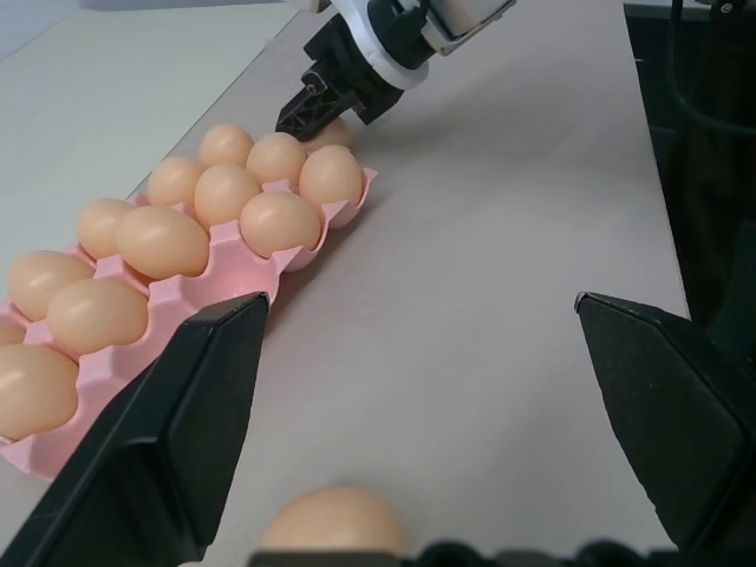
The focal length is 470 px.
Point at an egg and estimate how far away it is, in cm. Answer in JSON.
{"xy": [163, 245], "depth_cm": 24.7}
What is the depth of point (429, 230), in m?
0.292
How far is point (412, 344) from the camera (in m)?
0.237
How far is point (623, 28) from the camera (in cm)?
44.4
